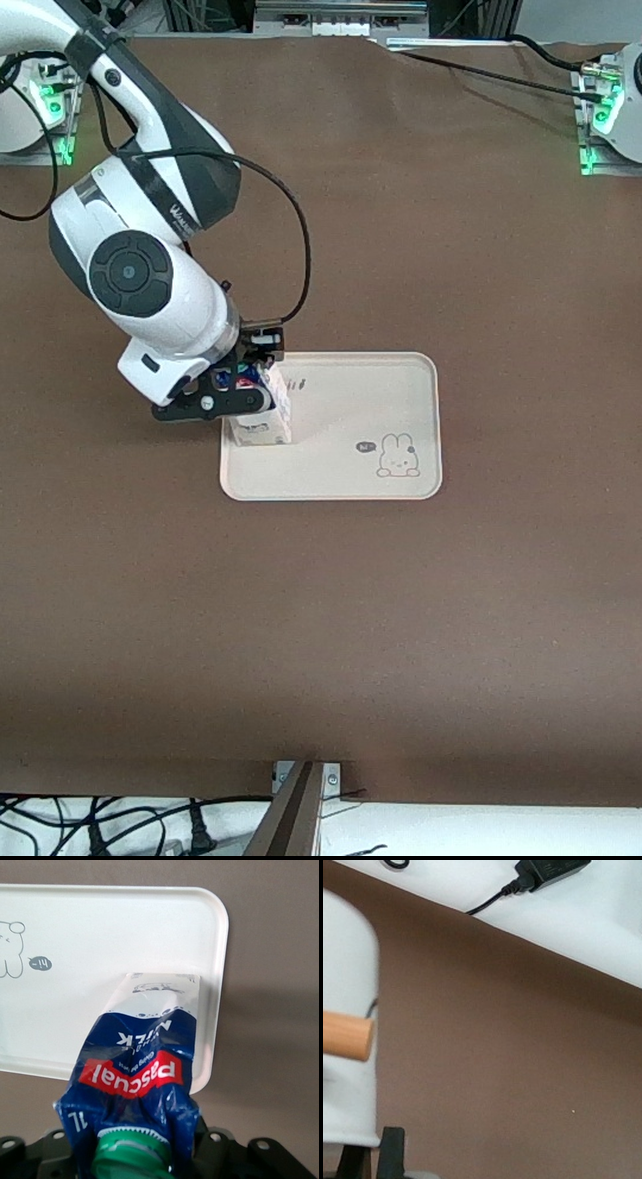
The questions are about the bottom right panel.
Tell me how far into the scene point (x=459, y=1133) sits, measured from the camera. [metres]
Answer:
0.460 metres
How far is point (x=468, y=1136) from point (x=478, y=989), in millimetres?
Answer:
163 millimetres
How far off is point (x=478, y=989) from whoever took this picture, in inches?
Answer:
20.5 inches
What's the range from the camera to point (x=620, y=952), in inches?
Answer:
27.0 inches
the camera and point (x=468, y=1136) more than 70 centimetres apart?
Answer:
no
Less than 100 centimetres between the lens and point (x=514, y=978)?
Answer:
yes
